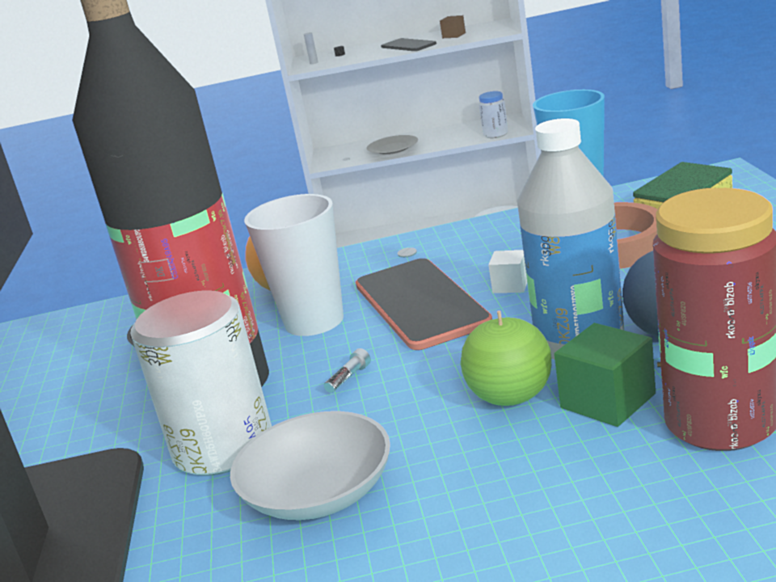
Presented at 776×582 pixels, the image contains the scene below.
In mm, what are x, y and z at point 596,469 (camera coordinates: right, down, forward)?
(130, 111, 616)

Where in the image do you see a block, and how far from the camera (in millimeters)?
[508, 272], 844 millimeters

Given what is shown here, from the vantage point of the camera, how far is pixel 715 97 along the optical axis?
11.617 feet

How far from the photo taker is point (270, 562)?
0.59 metres

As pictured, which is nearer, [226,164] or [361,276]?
[361,276]

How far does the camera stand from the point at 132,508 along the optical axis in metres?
0.65

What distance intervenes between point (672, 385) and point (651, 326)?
11.6cm

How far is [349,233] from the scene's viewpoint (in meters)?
2.95

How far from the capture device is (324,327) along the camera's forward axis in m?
0.85

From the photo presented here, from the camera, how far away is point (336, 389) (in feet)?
2.46

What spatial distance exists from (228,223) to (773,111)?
2974 mm

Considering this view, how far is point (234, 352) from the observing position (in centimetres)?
65.8

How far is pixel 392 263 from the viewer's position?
0.95 m

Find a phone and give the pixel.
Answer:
(422,303)

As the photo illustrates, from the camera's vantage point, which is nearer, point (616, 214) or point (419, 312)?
point (419, 312)

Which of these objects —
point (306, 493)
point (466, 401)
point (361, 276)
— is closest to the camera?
point (306, 493)

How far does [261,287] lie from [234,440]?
0.30 m

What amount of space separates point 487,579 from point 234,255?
320mm

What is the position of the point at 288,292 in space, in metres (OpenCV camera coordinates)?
(-0.082, 0.001, 0.825)
